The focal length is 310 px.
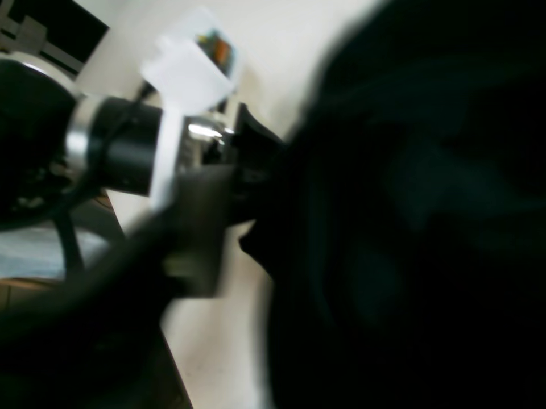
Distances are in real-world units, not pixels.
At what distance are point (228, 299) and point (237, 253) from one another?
0.130 ft

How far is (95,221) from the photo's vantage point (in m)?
0.93

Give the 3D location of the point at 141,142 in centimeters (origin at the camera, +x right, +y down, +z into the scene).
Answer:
(-6.3, -3.0, 15.4)

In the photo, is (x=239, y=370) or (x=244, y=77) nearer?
(x=239, y=370)

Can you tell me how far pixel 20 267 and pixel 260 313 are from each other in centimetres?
70.0

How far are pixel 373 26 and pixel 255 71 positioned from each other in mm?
126

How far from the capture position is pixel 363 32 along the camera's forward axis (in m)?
0.26

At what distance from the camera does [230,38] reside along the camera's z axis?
36.7 centimetres

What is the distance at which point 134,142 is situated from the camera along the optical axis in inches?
6.04

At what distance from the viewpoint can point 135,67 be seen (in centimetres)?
49.7

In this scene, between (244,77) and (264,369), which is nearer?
(264,369)

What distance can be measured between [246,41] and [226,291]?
0.27 metres

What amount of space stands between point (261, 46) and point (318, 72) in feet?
0.29

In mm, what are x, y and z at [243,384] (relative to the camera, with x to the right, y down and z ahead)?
(-22, 137, 237)

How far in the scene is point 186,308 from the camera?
288 mm

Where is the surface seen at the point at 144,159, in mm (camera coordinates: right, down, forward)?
(-62, -22, 155)

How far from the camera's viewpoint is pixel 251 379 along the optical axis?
0.23 metres

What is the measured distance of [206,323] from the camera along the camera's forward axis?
10.70 inches

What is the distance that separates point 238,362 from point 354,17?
1.020 feet

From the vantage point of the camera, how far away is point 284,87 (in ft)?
0.98
